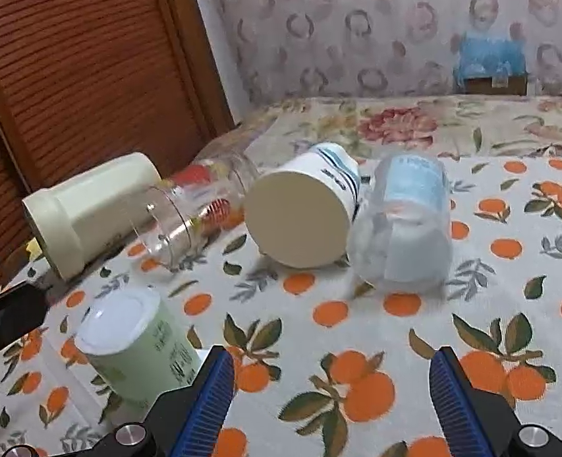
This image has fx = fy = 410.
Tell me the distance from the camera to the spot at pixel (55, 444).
7.8 inches.
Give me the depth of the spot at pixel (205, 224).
12.6 inches.
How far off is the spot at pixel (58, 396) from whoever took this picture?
9.2 inches.
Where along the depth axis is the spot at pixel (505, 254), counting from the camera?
8.9 inches.
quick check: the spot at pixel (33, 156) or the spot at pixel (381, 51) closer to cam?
The spot at pixel (33, 156).
